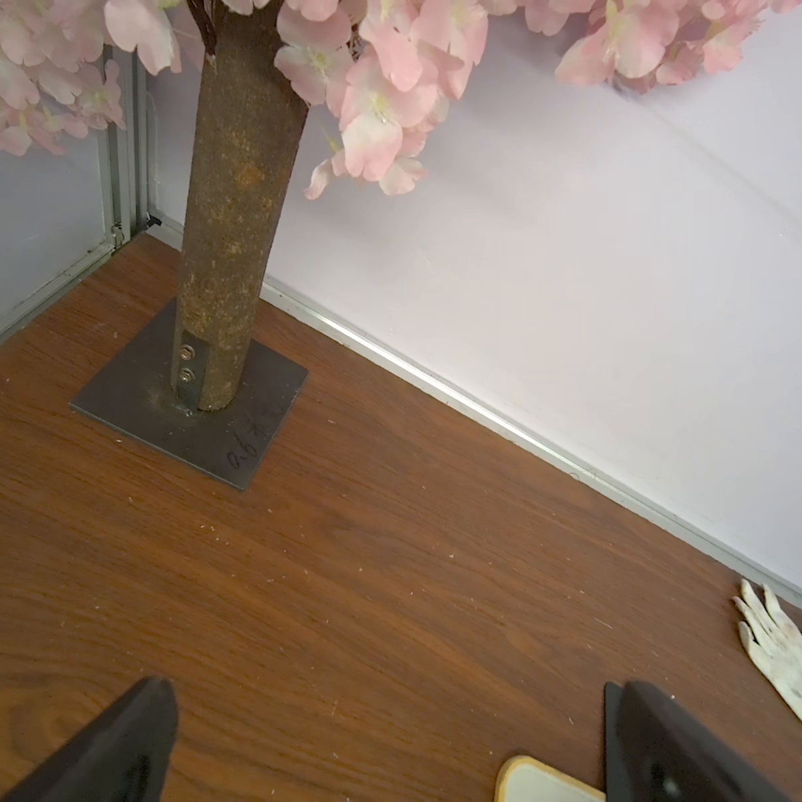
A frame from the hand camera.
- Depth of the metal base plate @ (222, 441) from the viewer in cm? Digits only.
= 37.6
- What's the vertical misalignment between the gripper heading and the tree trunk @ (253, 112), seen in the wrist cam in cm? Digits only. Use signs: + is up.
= 11.7
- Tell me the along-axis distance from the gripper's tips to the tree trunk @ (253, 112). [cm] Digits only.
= 18.8
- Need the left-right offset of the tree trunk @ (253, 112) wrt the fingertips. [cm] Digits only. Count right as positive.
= -6.6
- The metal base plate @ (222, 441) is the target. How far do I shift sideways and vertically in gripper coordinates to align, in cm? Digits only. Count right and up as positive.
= -14.4, -9.0
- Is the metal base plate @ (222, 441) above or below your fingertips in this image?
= above
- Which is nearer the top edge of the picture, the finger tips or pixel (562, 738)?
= the finger tips
